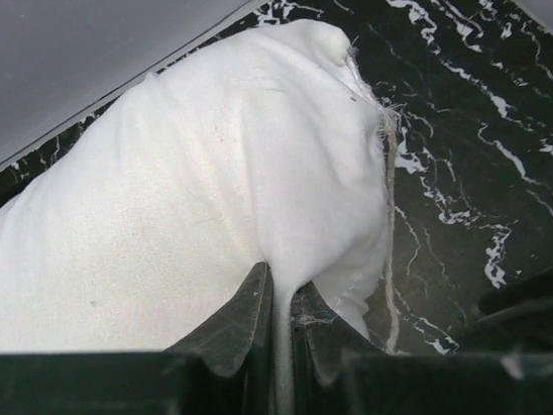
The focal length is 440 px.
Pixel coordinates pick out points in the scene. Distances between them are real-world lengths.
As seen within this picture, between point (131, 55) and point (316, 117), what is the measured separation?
0.478m

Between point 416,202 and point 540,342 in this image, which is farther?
point 416,202

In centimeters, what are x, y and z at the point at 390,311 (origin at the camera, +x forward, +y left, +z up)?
(42.2, -11.2, -10.2)

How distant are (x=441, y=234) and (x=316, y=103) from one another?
12.71 inches

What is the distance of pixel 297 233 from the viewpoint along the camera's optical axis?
0.439 ft

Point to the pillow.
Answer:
(172, 207)

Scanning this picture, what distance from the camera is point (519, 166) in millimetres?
453

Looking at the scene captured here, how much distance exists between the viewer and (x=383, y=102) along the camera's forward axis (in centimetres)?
50.2

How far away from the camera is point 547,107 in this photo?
18.57 inches

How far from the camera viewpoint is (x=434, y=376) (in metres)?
0.032

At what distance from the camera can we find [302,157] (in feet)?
0.490

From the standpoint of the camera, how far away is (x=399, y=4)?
0.549 metres

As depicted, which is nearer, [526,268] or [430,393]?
[430,393]

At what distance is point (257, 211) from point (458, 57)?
46.4cm

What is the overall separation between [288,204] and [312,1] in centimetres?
50.9

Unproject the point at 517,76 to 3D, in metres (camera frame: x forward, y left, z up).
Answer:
(0.490, -0.274, 0.149)

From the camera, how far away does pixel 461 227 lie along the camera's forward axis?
0.440 meters
